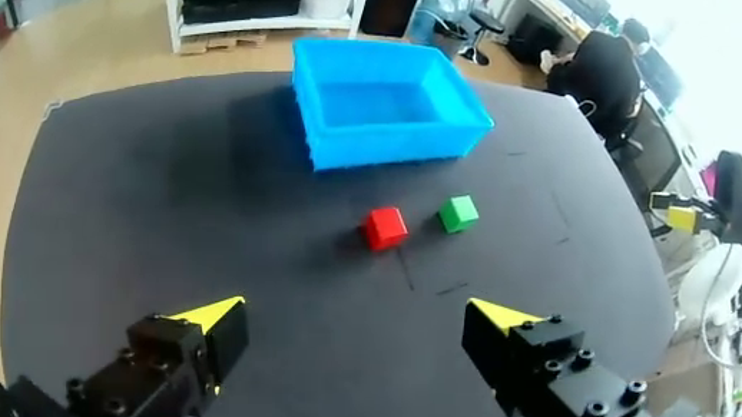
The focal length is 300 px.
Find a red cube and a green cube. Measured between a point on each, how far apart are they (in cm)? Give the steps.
Red cube: at (384, 228), depth: about 28.4 cm
Green cube: at (460, 214), depth: about 31.1 cm
Gap in the image plane: about 8.6 cm
Depth gap = 31.1 - 28.4 = 2.7 cm
Distance = sqrt(gap in the image plane^2 + depth gap^2) = sqrt(8.6^2 + 2.7^2) = 9.0 cm
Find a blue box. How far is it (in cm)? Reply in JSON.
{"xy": [377, 101], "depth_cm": 41.3}
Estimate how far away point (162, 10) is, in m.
1.645
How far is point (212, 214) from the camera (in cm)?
27.9
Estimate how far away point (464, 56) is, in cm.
202.7
